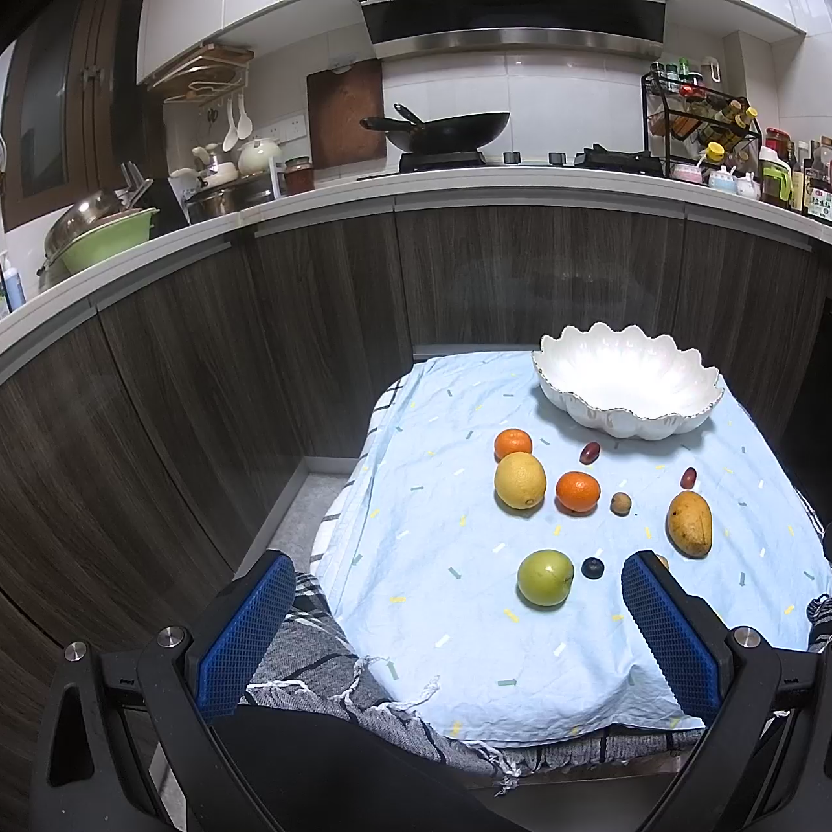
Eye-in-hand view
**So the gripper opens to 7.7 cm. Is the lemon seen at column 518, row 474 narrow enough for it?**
Yep

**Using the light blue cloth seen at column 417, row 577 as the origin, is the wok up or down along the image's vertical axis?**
Up

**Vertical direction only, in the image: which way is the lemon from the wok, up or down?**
Down

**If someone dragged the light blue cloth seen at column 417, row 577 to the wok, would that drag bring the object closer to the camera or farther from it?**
Farther

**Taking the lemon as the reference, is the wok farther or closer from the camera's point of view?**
Farther

